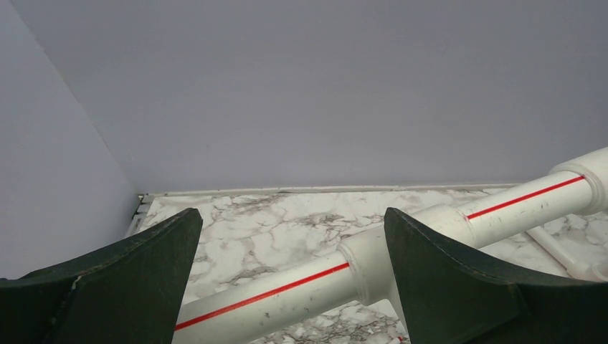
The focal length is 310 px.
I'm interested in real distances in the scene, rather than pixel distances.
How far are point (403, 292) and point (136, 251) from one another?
96 millimetres

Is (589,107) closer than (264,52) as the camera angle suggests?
No

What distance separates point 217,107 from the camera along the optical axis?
0.575 m

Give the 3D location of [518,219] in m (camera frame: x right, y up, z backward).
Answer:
(0.113, -0.024, -0.165)

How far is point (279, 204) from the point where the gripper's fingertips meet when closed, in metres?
0.541

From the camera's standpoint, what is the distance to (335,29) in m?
0.475

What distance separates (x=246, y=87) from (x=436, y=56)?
1.057ft

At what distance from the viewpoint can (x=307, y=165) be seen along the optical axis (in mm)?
673

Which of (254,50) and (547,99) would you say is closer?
(254,50)

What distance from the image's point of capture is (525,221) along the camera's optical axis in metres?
0.167

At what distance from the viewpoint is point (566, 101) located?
558 mm

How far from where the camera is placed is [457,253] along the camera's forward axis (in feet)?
0.293

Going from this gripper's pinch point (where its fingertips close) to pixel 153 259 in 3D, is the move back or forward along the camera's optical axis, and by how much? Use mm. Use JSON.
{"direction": "back", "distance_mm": 46}

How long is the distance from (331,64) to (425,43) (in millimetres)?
151

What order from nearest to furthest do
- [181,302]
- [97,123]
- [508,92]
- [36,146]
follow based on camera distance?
1. [181,302]
2. [36,146]
3. [508,92]
4. [97,123]

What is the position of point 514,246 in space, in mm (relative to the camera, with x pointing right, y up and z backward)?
(394, -134, -584)

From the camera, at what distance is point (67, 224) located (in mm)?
534

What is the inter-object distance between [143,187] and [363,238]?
71.0cm

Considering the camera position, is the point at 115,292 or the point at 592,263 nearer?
the point at 115,292

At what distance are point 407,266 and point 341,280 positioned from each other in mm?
33

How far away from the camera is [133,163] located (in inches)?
26.62

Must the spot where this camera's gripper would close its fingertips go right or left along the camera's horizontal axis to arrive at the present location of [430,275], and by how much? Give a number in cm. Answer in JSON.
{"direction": "right", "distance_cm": 4.6}

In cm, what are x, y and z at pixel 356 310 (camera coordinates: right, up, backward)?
(8.2, -22.3, -51.1)

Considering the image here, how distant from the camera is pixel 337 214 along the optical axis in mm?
659

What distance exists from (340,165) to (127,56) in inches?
17.40

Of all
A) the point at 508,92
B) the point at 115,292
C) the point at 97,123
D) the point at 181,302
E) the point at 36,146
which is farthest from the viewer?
the point at 97,123

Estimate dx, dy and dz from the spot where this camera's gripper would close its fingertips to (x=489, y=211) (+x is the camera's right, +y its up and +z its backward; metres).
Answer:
(0.103, 0.000, -0.012)
